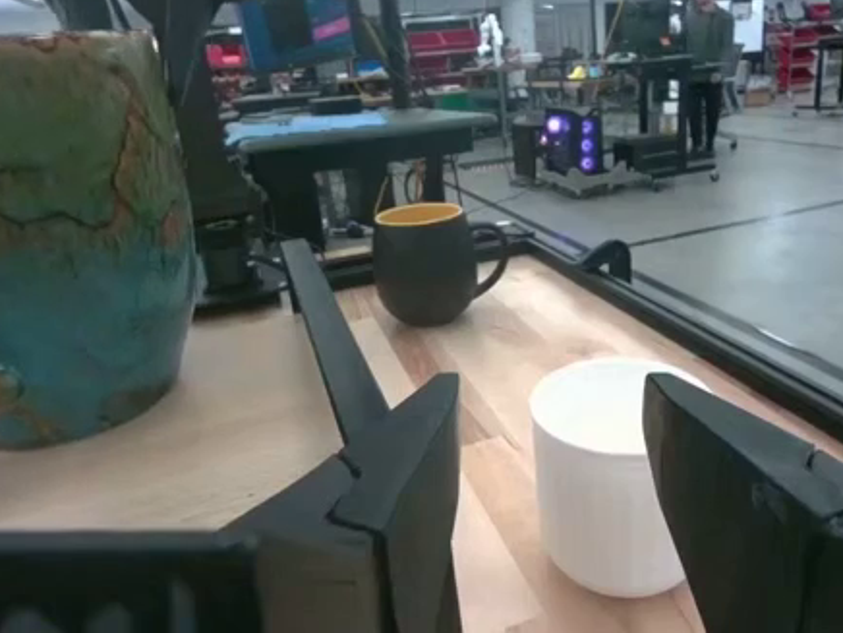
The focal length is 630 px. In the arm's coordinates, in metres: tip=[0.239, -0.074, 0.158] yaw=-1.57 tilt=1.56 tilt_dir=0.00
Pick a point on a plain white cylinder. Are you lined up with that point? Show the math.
Plain white cylinder: pixel (615, 473)
Spot straight below the gripper: below the picture
Error right in the picture ≈ 0.041 m
Error up in the picture ≈ 0.131 m
Picture right, in the arm's axes = (cos(yaw), sin(yaw)) = (cos(-1.57), sin(-1.57)) = (0.001, -1.000)
Picture up, in the arm's axes = (-sin(yaw), cos(yaw)) = (1.000, 0.001)
Move = error right × picture right + error up × picture up = 0.041 × (0.001, -1.000) + 0.131 × (1.000, 0.001) = (0.131, -0.041) m
New position = tip + move = (0.239, -0.074) + (0.131, -0.041) = (0.370, -0.115) m
Length of the move = √(0.131² + (-0.041)²) = 0.137 m
Lined up (within 0.02 m)? 0.137 ≥ 0.02, so no
